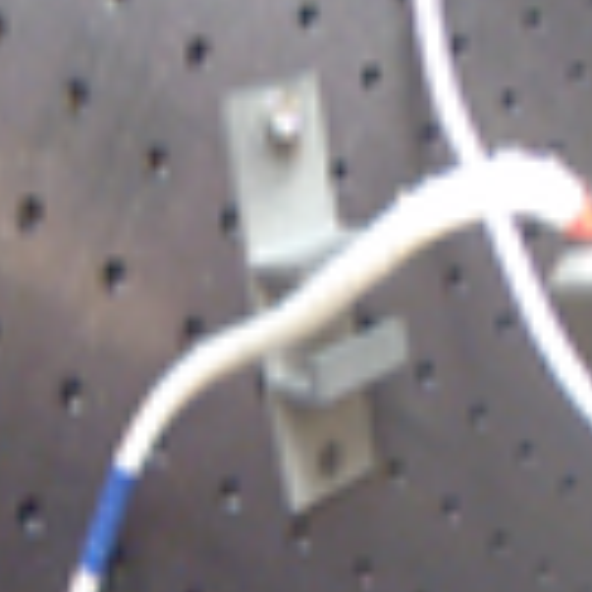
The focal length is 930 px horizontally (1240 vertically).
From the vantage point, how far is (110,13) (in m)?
0.23

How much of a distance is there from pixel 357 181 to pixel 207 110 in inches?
1.94

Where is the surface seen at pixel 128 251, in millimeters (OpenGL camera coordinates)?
(-42, 8, -232)

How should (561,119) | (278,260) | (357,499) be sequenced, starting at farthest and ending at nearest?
1. (561,119)
2. (357,499)
3. (278,260)

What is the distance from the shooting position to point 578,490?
1.046ft

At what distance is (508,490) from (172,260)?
0.13 meters

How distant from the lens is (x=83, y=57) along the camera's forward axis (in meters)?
0.22

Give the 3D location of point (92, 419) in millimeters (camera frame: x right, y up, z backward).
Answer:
(-51, -23, -229)

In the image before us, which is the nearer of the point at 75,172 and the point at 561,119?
the point at 75,172

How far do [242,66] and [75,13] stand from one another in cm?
4.8

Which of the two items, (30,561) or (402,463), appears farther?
(402,463)

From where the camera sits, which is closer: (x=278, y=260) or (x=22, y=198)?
(x=22, y=198)

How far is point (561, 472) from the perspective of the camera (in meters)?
0.31

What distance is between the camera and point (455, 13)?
0.28m

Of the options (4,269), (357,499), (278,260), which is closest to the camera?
(4,269)

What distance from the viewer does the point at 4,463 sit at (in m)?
0.22

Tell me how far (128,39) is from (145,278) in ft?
0.15

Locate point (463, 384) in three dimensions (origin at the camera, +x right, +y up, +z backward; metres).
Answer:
(0.053, -0.021, -0.289)

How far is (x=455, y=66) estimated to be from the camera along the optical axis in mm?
284

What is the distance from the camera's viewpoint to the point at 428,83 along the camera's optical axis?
0.28m

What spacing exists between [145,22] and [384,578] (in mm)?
140

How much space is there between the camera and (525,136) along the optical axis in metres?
0.30

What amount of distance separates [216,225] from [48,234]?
0.05 metres
